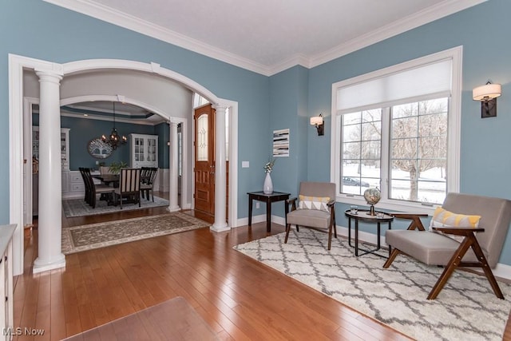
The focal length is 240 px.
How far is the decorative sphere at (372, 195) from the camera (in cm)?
320.7
